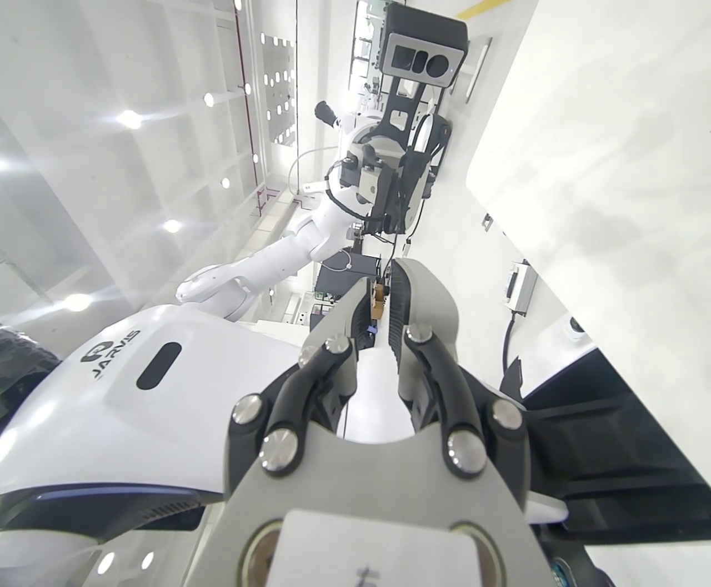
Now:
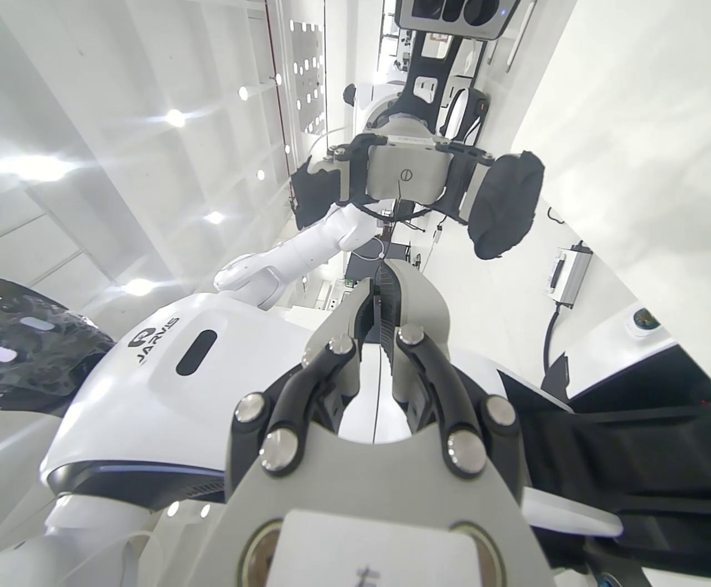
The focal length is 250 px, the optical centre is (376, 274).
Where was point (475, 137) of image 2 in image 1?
[440, 159]
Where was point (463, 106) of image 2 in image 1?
[428, 129]
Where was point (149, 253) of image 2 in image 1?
[91, 264]
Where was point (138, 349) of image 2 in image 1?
[93, 364]
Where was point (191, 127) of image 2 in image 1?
[148, 130]
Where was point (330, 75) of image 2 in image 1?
[301, 90]
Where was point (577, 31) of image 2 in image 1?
[516, 81]
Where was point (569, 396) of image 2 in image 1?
[522, 395]
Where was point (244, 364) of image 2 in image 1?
[211, 376]
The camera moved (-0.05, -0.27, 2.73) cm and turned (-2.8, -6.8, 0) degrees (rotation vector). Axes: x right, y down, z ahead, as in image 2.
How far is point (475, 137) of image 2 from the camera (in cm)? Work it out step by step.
Match in image 1: (440, 159)
Lens distortion: small
Without the rotation = (440, 159) rotated by (2.8, 6.8, 0) degrees = (475, 139)
Shift in y = 139 - 137 = 2 px, too small to triangulate
Estimated depth ~ 262.0 cm
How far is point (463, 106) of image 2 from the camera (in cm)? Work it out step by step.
Match in image 1: (428, 129)
Lens distortion: small
Without the rotation = (428, 129) rotated by (2.8, 6.8, 0) degrees = (462, 107)
Shift in x = 462 - 463 = -1 px, too small to triangulate
Estimated depth ~ 242.3 cm
